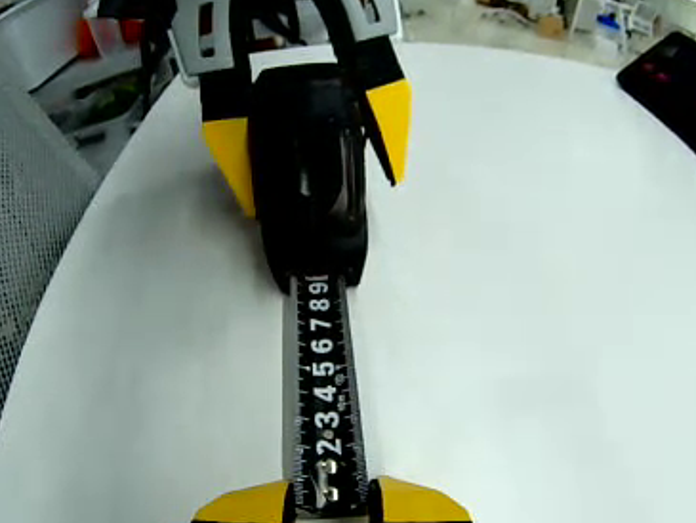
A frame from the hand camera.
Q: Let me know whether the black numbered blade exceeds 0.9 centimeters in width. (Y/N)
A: Y
